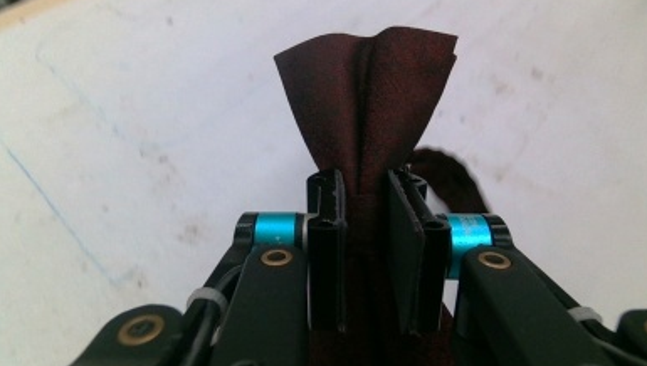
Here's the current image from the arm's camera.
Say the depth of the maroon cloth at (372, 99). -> From the lens, the maroon cloth at (372, 99) is about 109 mm away.
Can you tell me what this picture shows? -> A black gripper with bright blue metal parts is closing around a dark reddish-brown bow tie above a pale, marked surface.
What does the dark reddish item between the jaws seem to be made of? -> It seems to be made of fabric.
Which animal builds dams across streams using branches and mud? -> Beavers build dams using branches and mud.
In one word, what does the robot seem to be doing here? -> Grasping
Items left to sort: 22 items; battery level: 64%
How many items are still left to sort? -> 22 items
